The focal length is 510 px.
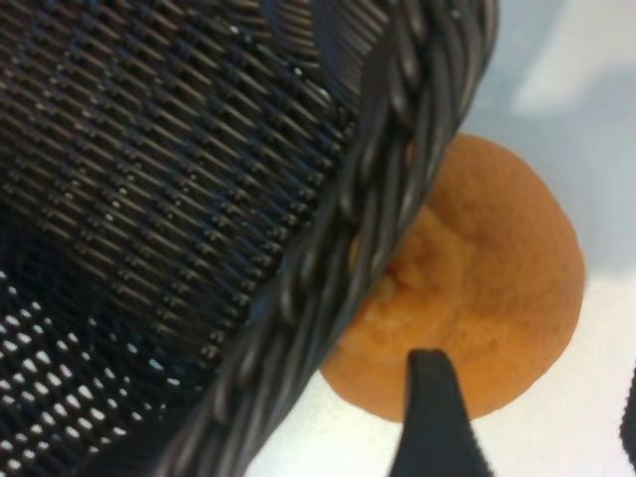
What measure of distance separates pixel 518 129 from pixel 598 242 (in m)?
0.047

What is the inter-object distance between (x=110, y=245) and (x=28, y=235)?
0.042m

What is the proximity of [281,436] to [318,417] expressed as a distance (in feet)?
0.058

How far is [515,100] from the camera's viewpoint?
0.604 feet

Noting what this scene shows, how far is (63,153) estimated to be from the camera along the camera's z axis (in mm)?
232

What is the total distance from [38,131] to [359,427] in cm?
19.0

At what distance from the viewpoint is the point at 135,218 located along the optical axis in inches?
8.78

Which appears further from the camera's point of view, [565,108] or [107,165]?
[107,165]

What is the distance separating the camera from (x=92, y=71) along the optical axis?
0.228 m

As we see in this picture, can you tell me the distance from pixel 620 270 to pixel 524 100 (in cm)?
6.6

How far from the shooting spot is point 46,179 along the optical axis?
23.4 cm

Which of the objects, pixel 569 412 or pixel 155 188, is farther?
pixel 155 188

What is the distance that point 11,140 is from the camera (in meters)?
0.236

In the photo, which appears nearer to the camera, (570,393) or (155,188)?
(570,393)

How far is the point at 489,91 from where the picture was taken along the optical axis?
0.615 feet

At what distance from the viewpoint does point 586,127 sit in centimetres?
17.5

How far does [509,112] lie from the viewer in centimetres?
18.4

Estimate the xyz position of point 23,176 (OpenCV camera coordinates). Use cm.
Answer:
(-13.6, -2.3, 23.6)

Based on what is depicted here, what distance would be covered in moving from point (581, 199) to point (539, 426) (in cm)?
7.9

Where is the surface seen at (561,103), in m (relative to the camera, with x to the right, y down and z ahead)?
(0.083, -0.043, 0.179)

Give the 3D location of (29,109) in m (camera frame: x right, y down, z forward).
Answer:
(-0.133, -0.053, 0.235)
